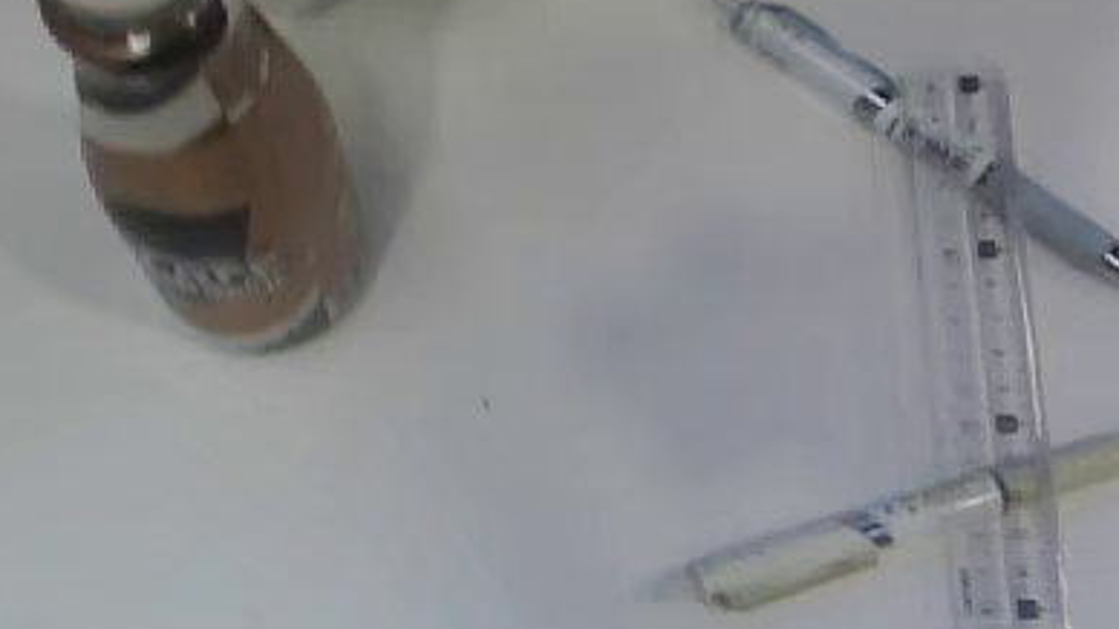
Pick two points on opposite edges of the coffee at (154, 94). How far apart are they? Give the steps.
Real span: about 4.5 cm
Endpoints: (79, 125), (284, 41)
Apparent span = sqrt((284 - 79)^2 + (125 - 41)^2) = 222 px
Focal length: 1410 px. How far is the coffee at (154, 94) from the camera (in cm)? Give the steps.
Distance = focal length * real span / apparent span = 1410 * 4.5 / 222 = 28.6 cm
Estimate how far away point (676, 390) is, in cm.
38.8
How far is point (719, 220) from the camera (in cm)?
40.0
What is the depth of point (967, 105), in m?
0.404
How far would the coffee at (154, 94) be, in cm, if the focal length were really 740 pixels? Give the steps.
Distance = focal length * real span / apparent span = 740 * 4.5 / 222 = 15.0 cm
